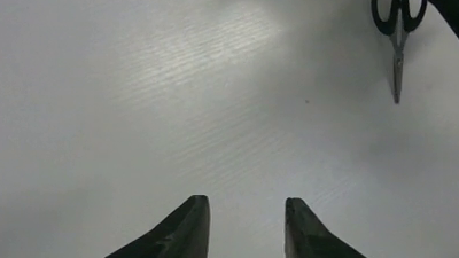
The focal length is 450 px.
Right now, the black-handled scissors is 32 cm from the gripper tips.
